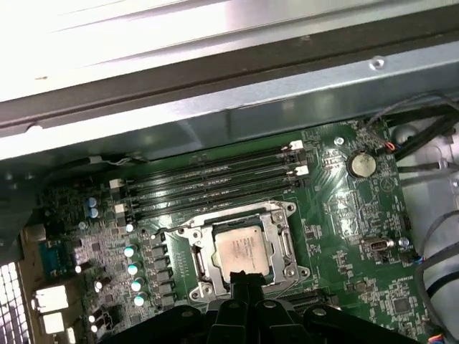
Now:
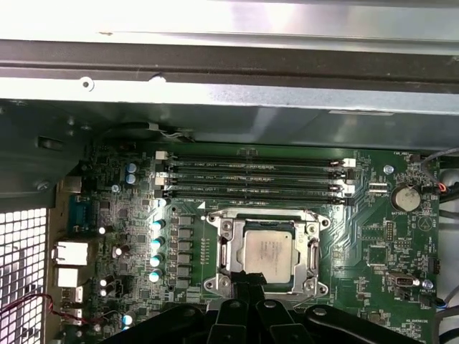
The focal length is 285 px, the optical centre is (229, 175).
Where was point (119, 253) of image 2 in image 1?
[100, 286]
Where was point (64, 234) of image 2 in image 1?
[42, 282]
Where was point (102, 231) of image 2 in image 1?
[79, 270]
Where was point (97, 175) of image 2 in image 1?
[62, 217]
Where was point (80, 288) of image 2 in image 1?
[70, 329]
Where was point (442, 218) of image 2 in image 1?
[404, 174]
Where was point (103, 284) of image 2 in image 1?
[92, 320]
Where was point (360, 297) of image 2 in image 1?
[342, 271]
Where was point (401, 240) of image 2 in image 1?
[369, 206]
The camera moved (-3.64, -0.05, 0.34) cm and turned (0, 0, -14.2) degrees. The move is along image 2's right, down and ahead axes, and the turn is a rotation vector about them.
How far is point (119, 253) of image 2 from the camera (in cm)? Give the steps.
In image 1: (100, 286)
Lens distortion: small
Corrected for the turn = (100, 286) rotated by (0, 0, 14.2) degrees = (77, 251)
Shift in x = 77 - 119 = -42 px
Pixels from centre = 77 - 229 = -152 px
Depth = (focal length × move right - pixels from centre × move ahead) / shift = (285 × (-3.64) - (-152) × 0.34) / (-42) = (-1037.4 - (-51.68)) / (-42) = -985.72 / (-42) = 23.5 cm
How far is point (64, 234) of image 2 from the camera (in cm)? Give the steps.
In image 1: (42, 282)
Lens distortion: small
Corrected for the turn = (42, 282) rotated by (0, 0, 14.2) degrees = (21, 233)
Shift in x = 21 - 64 = -43 px
Pixels from centre = 21 - 229 = -208 px
Depth = (focal length × move right - pixels from centre × move ahead) / shift = (285 × (-3.64) - (-208) × 0.34) / (-43) = (-1037.4 - (-70.72)) / (-43) = -966.68 / (-43) = 22.5 cm
